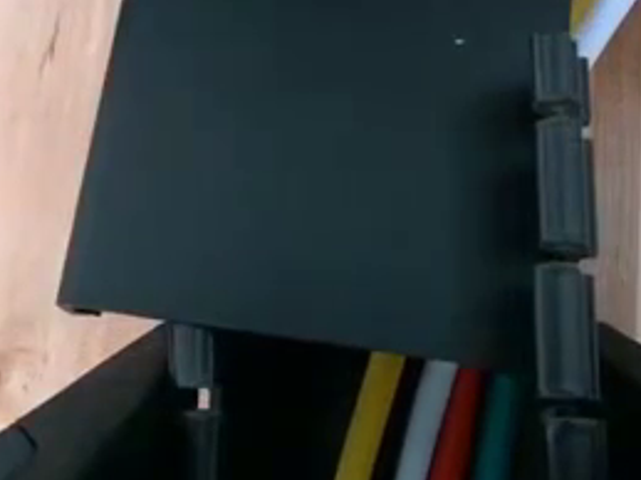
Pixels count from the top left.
How far back from the lens is the spot at (33,137)? Answer in m. Roughly is fine. Digits only.
0.15
How far back from the lens is the spot at (570,478)? Answer in m. Roughly is fine. Digits only.
0.08
How far back from the lens is the spot at (38,110)? Answer in m. Roughly is fine. Digits only.
0.15
How far back from the lens is the spot at (639,97)? Answer in m. Roughly is fine. Digits only.
0.12
How far back from the lens is the spot at (112,456)? Answer in m. Roughly is fine. Digits only.
0.07
How far back from the lens is the spot at (50,253)? Answer in m. Roughly is fine. Digits only.
0.14
Would you say the spot at (63,458) lies more than 0.11 m from where the camera is? (yes/no)
no
